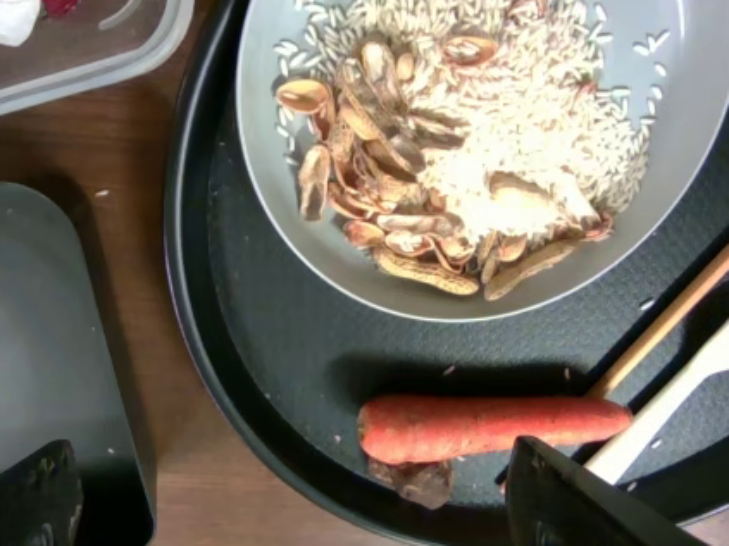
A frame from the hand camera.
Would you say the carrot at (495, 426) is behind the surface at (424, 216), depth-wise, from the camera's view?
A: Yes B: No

A

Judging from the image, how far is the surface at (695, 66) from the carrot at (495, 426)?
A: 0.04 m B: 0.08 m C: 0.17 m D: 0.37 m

C

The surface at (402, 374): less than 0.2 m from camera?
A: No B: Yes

A

